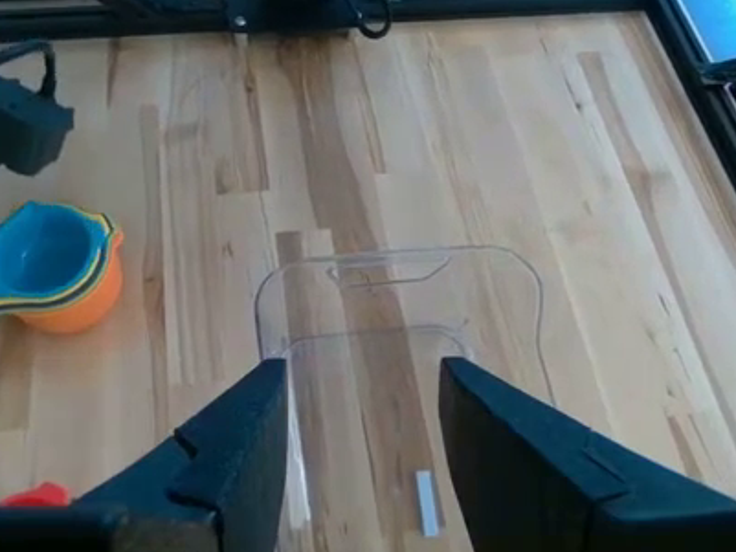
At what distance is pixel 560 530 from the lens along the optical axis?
0.221ft

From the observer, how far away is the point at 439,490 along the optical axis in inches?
15.94

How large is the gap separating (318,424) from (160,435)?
108 millimetres

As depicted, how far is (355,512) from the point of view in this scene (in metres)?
0.391

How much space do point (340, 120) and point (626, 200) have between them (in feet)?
0.842

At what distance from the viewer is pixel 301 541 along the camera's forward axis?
0.378 m

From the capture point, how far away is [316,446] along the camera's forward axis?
40.5cm

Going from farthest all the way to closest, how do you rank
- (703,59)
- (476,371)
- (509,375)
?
(703,59) > (509,375) > (476,371)

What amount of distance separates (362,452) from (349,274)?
134 millimetres

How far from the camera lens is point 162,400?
1.316 ft

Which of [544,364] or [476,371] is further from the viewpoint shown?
[544,364]

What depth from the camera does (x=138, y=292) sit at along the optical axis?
432mm

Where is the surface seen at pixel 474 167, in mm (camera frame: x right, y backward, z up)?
(91, -526, 93)

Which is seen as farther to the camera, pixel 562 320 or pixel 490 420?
pixel 562 320

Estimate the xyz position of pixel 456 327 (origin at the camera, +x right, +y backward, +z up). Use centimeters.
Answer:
(6.5, -45.8, -3.9)

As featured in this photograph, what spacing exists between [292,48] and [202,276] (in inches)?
9.66

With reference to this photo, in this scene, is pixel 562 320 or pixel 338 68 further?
pixel 338 68

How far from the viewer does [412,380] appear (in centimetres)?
43.5

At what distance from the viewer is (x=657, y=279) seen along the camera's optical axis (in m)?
0.503

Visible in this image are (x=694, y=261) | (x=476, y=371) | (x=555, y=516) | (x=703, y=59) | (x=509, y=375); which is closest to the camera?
(x=555, y=516)

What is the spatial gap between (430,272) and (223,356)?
0.173m

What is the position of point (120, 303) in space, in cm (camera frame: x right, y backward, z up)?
(-18.3, -42.6, -2.0)

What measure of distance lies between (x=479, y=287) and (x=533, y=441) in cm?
40.7
